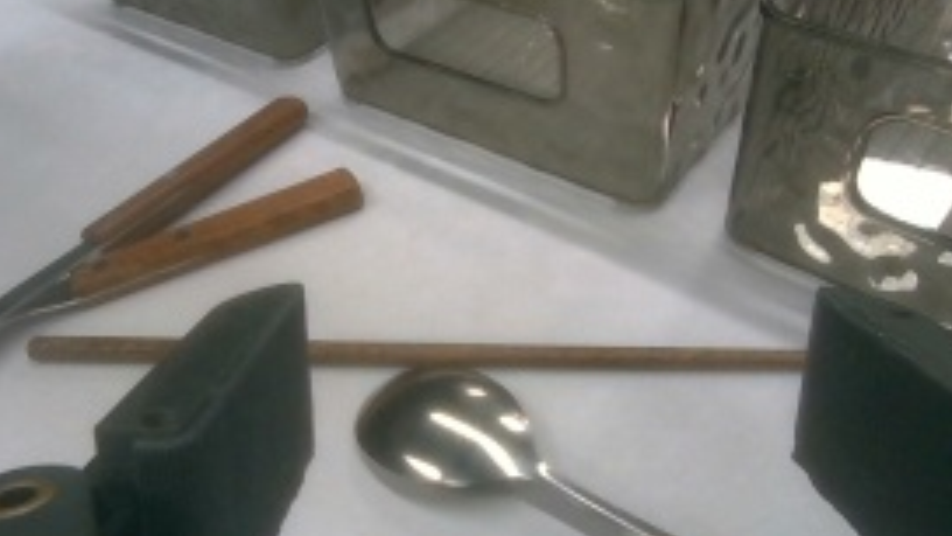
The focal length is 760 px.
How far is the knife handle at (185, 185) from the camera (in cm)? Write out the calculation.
Physical size ≈ 9.4 cm
Edges: (100, 244), (303, 106)
Size in the image = √((303 − 100)² + (244 − 106)²) = 245 px
Depth = focal length × physical size ÷ size in the image = 760 × 9.4 ÷ 245 = 29.2 cm
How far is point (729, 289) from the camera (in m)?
0.230
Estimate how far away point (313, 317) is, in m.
0.238
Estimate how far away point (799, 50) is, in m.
0.185
